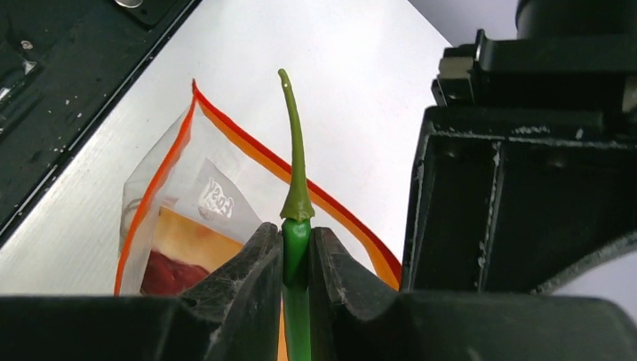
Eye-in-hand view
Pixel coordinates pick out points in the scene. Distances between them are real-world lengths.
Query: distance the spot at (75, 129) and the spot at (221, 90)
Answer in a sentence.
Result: Going straight from the spot at (75, 129) to the spot at (221, 90) covers 15.1 centimeters.
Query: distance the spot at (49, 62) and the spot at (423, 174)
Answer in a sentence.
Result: Going straight from the spot at (49, 62) to the spot at (423, 174) covers 36.3 centimeters.
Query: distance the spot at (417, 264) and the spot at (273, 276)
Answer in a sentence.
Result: Going straight from the spot at (417, 264) to the spot at (273, 276) covers 5.1 centimeters.
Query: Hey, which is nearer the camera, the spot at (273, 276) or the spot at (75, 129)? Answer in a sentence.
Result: For the spot at (273, 276) versus the spot at (75, 129), closer to the camera is the spot at (273, 276).
